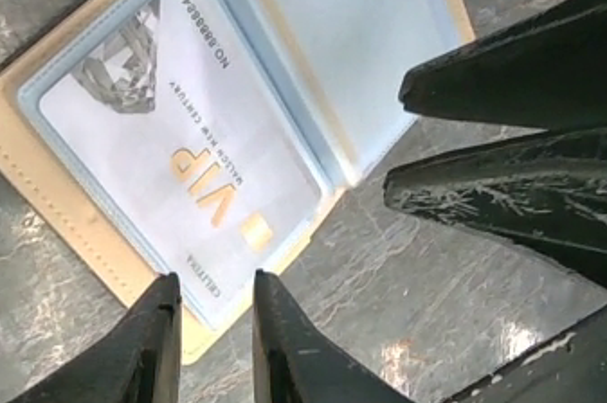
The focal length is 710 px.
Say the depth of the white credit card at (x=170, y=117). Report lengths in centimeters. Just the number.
19.2
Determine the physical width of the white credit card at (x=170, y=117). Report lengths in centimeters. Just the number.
5.7
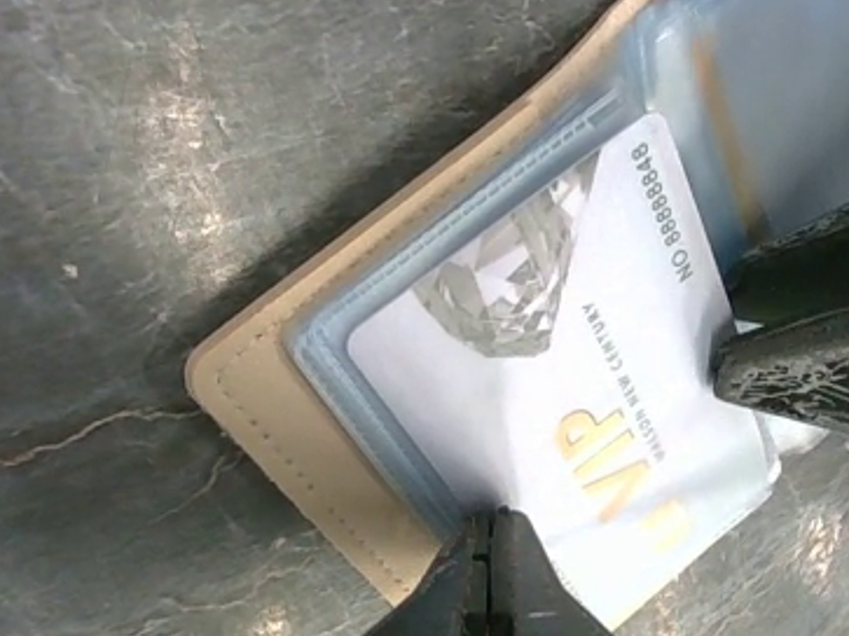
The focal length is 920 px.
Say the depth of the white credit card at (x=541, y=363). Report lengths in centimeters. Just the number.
13.7
